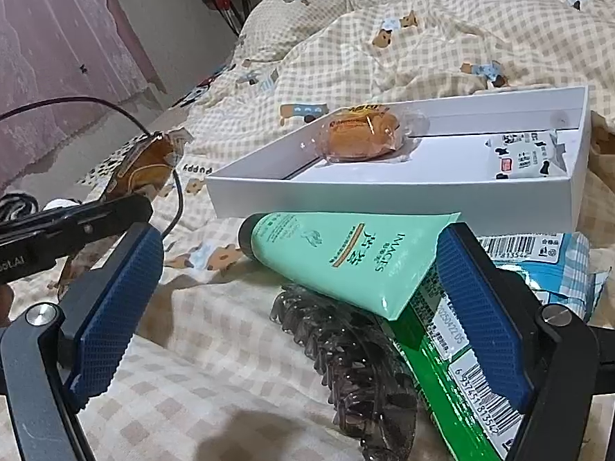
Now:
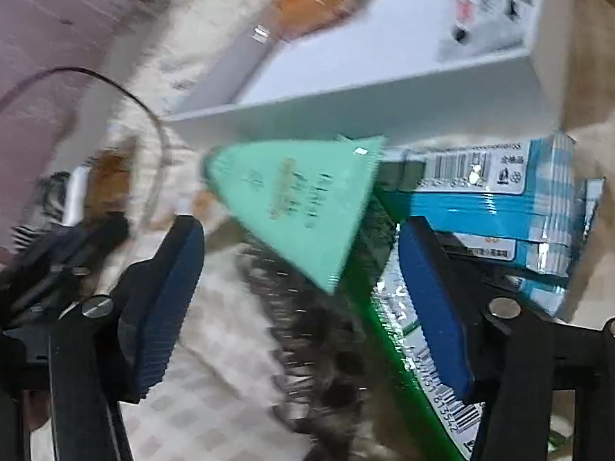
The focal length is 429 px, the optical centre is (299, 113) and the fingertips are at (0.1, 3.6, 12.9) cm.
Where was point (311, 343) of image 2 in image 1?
[365, 368]
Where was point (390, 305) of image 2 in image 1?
[439, 340]
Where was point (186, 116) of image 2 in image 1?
[233, 179]
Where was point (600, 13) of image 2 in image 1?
[603, 193]
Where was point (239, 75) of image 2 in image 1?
[284, 169]
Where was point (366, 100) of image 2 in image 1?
[431, 196]
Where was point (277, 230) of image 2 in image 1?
[336, 276]
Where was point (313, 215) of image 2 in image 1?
[385, 262]
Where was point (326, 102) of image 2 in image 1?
[385, 191]
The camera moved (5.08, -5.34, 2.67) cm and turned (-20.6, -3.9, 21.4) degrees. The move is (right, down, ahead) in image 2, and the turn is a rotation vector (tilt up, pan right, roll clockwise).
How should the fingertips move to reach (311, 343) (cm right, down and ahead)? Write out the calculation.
In image 1: (365, 368)
Lens distortion: large, but it mostly cancels out here
With the camera's turn undone = (365, 368) rotated by (20.6, 3.9, -21.4) degrees = (439, 154)
Parallax in y = 154 - 343 = -189 px
Pixels from centre = 154 - 113 = 41 px
Depth = (focal length · move down - pixels from centre · move ahead) / parallax = (429 · (-5.34) - 41 · 2.67) / (-189) = (-2290.86 - 109.47) / (-189) = -2400.33 / (-189) = 12.7 cm
Right of the camera ≈ 0.4 cm
Down from the camera ≈ 7.6 cm
Offset = (right, down, depth) - fingertips = (0.4, 7.6, 12.7) - (0.1, 3.6, 12.9) = (0.3, 4.0, -0.2) cm
Would the fingertips close on that exact spot? no
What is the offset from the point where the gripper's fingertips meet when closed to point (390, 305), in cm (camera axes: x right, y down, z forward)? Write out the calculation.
In image 1: (439, 340)
Lens distortion: large, but it mostly cancels out here
With the camera's turn undone = (439, 340) rotated by (20.6, 3.9, -21.4) degrees = (499, 110)
Parallax in y = 110 - 305 = -195 px
Pixels from centre = 110 - 113 = -3 px
Depth = (focal length · move down - pixels from centre · move ahead) / parallax = (429 · (-5.34) - (-3) · 2.67) / (-195) = (-2290.86 - (-8.01)) / (-195) = -2282.85 / (-195) = 11.7 cm
Right of the camera ≈ 2.7 cm
Down from the camera ≈ 5.7 cm
Offset = (right, down, depth) - fingertips = (2.7, 5.7, 11.7) - (0.1, 3.6, 12.9) = (2.6, 2.1, -1.2) cm
Would the fingertips close on that exact spot? maybe
